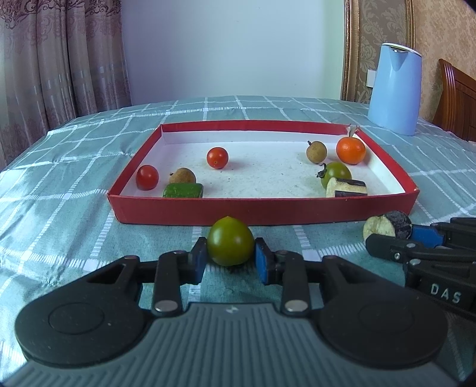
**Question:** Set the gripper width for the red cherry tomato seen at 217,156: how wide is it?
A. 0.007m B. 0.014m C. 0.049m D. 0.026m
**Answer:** D. 0.026m

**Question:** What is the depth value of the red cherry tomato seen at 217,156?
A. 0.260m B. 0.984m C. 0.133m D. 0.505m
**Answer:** A. 0.260m

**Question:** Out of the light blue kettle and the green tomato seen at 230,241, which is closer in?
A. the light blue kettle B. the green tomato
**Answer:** B. the green tomato

